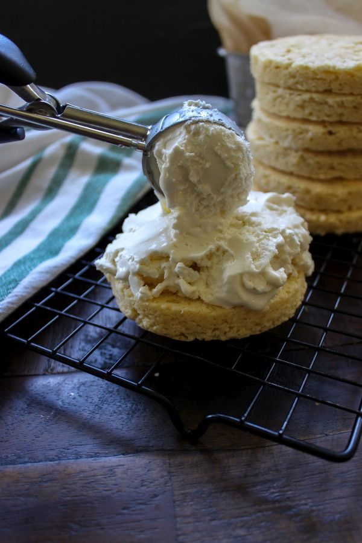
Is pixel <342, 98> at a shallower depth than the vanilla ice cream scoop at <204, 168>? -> No
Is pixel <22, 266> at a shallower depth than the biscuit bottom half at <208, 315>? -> No
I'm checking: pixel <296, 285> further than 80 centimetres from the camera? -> No
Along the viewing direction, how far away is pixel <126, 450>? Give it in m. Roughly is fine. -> 0.36 metres
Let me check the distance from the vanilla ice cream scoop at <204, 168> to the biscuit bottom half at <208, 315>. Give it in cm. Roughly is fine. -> 7 centimetres
